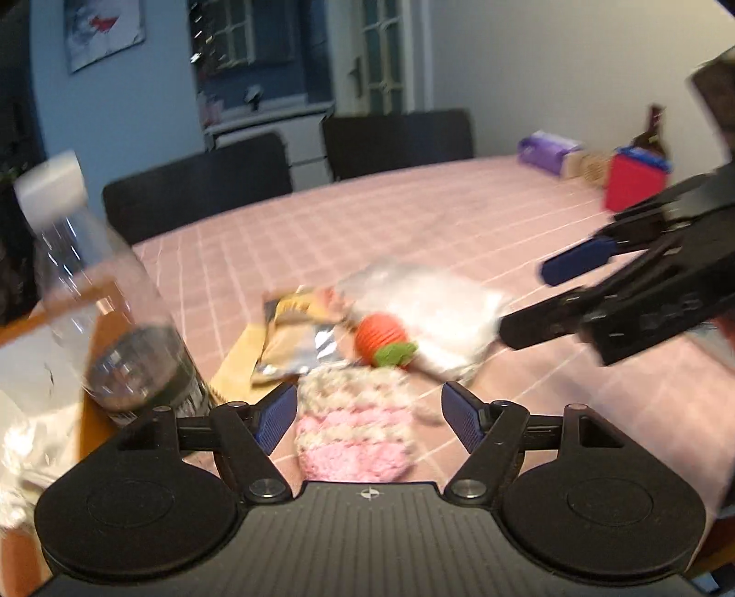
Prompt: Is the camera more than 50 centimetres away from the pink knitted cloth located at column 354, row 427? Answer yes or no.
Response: No.

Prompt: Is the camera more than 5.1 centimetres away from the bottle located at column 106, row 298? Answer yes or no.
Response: Yes.

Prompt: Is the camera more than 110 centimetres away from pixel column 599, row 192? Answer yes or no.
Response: No.

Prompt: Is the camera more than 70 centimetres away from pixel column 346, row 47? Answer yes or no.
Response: Yes.

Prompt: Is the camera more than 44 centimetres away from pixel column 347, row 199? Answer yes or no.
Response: Yes.

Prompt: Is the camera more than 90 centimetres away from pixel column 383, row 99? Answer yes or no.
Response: Yes.

